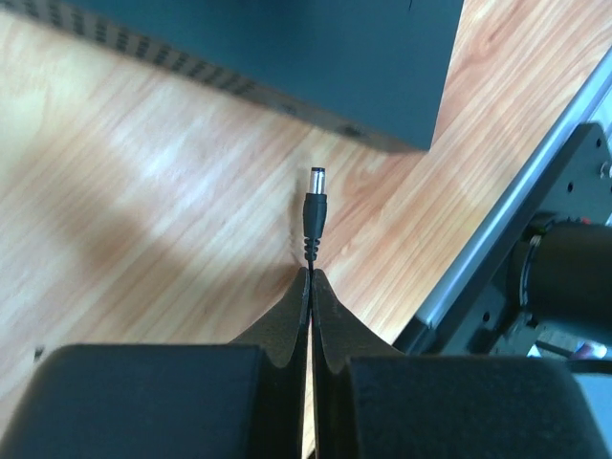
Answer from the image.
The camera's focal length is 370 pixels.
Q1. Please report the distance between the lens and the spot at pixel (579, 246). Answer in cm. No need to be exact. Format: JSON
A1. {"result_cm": 18}

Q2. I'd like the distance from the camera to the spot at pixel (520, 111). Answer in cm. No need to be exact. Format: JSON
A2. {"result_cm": 21}

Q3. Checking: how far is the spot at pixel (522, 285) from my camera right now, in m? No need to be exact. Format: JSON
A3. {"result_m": 0.20}

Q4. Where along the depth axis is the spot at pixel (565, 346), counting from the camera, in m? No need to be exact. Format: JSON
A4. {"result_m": 0.25}

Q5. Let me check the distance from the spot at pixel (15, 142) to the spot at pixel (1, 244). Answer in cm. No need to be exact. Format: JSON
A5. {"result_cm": 3}

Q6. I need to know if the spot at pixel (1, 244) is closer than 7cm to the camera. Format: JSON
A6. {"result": false}

